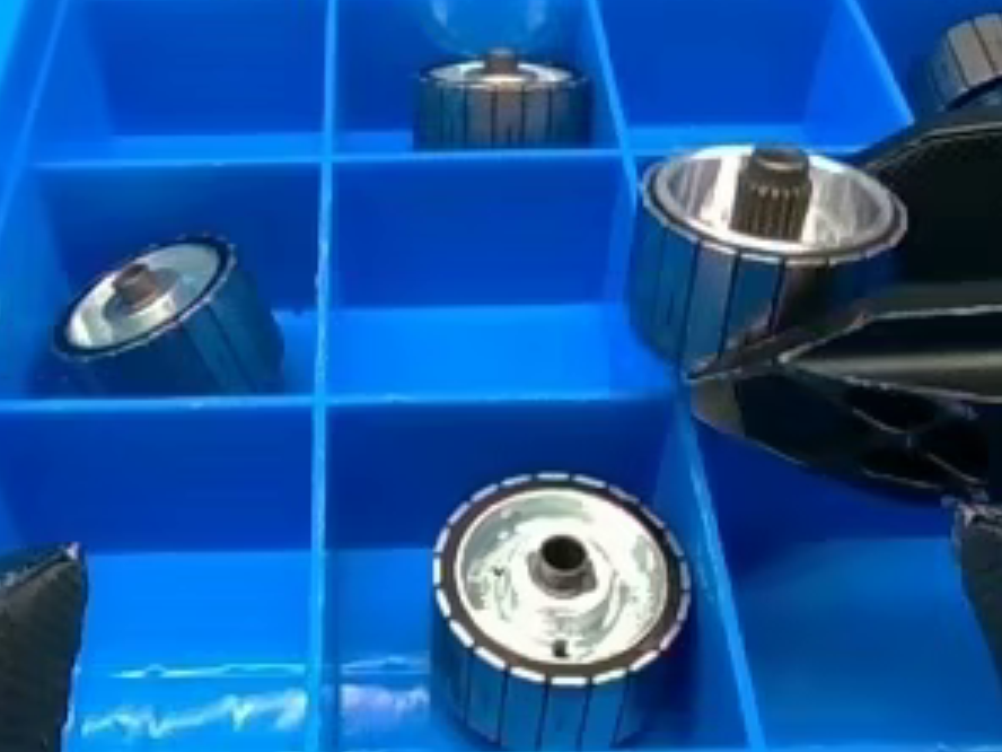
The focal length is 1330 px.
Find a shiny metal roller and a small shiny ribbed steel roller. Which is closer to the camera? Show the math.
Shiny metal roller: at (749, 235), depth ≈ 18.1 cm
Small shiny ribbed steel roller: at (502, 99), depth ≈ 25.2 cm
Depths: 18.1 < 25.2
Closer: shiny metal roller
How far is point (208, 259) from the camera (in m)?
0.22
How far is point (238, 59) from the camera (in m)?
0.27
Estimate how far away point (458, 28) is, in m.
0.27
